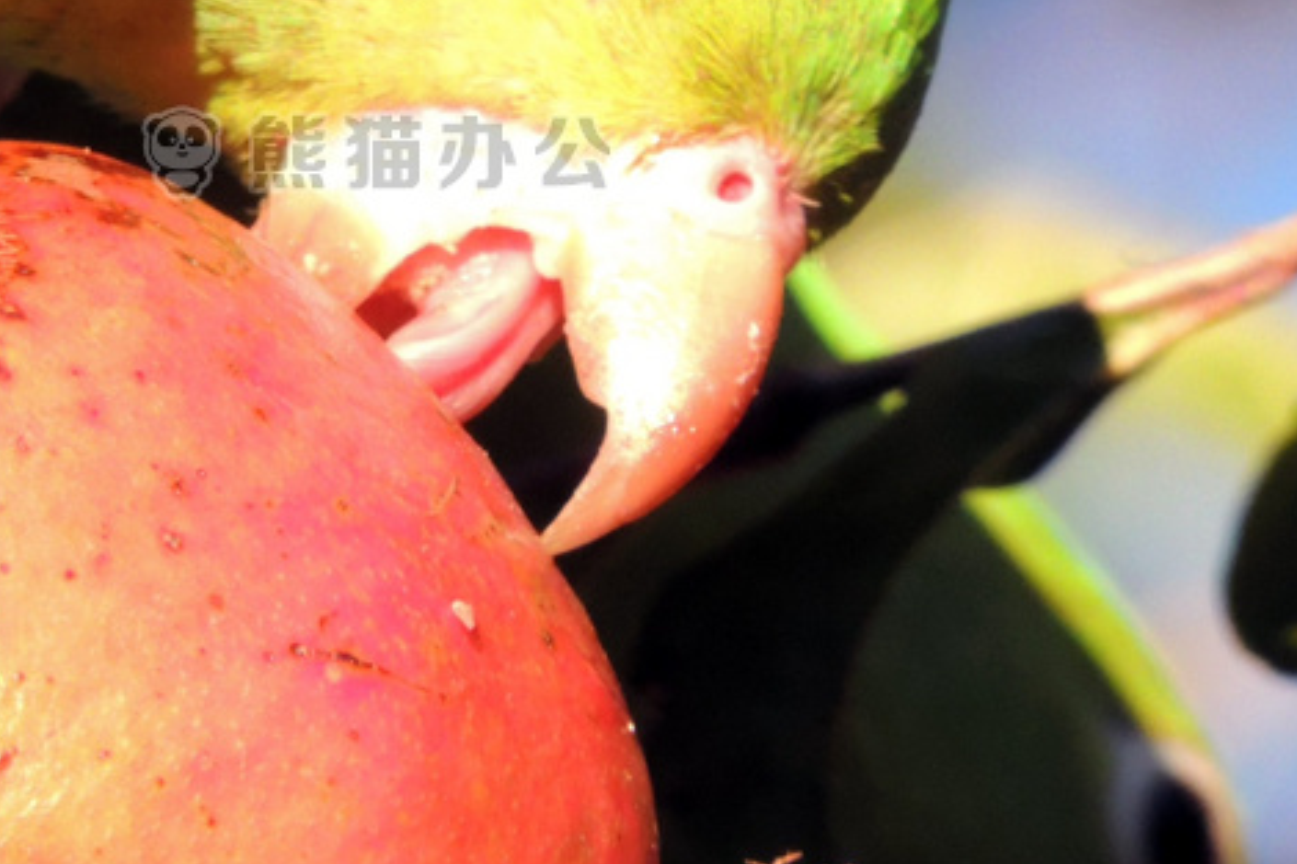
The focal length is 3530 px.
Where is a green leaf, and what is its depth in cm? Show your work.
Position in the image: (812, 567)
Opposite edges: (663, 848), (1055, 307)
Size in the image = sqrt((1055 - 663)^2 + (848 - 307)^2) = 668 px
True size ≈ 3.3 cm
Distance = focal length * true size / size in the image = 3530 * 3.3 / 668 = 17.4 cm
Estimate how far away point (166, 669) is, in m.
0.131
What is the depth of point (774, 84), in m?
0.182
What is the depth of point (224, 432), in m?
0.137
